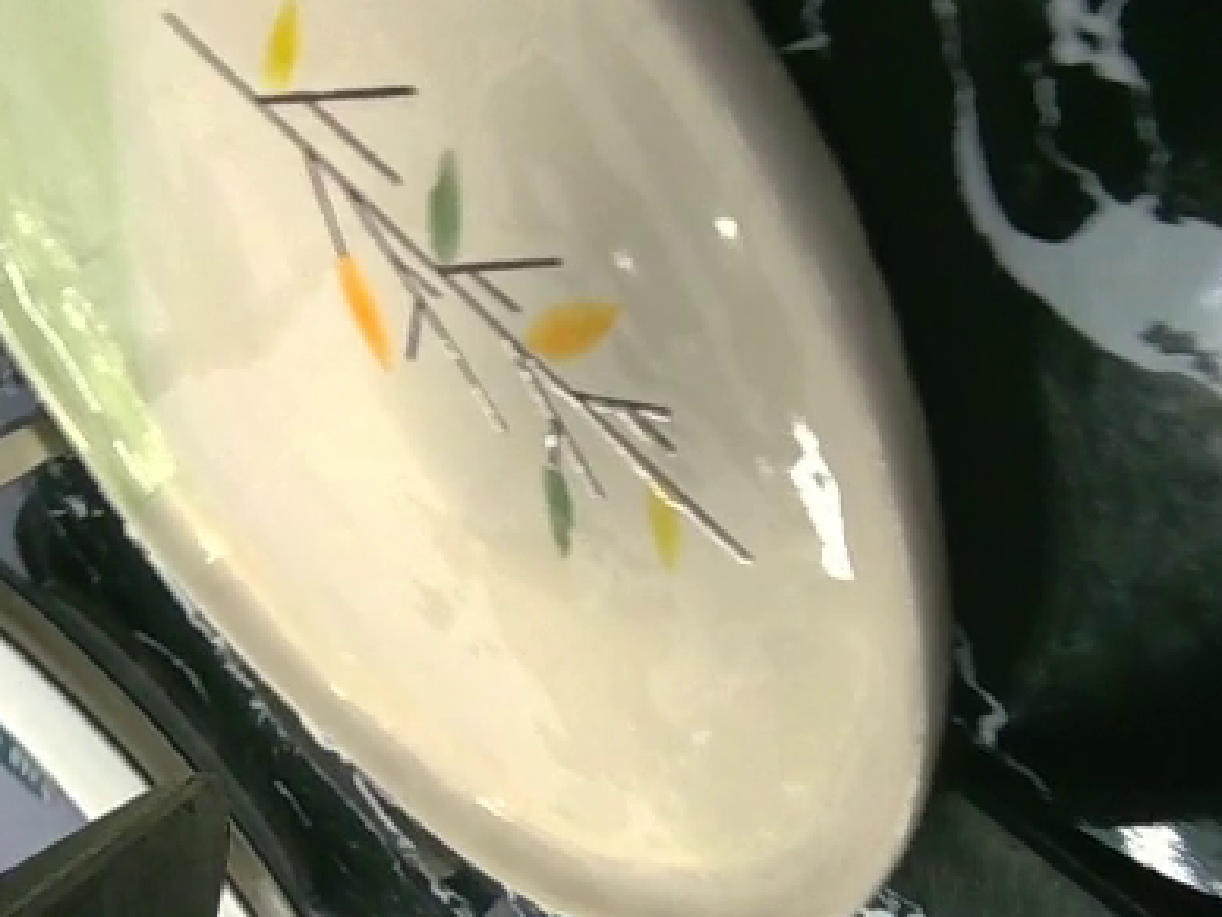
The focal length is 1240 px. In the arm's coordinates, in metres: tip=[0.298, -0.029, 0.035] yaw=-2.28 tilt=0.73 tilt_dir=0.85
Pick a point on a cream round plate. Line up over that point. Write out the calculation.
Cream round plate: pixel (398, 219)
Where the gripper would land: (691, 692)
Error right in the image ≈ -0.044 m
Error up in the image ≈ 0.052 m
Image right, in the arm's axes = (cos(yaw), sin(yaw)) = (cos(-2.28), sin(-2.28)) = (-0.651, -0.759)
Image up, in the arm's axes = (-sin(yaw), cos(yaw)) = (0.759, -0.651)
Move = error right × image right + error up × image up = -0.044 × (-0.651, -0.759) + 0.052 × (0.759, -0.651) = (0.068, 0.000) m
Goal = tip + move = (0.298, -0.029) + (0.068, 0.000) = (0.366, -0.029) m
Distance to move = √(0.068² + 0.000²) = 0.068 m
Lined up to begin with (within 0.02 m)? 0.068 ≥ 0.02, so no
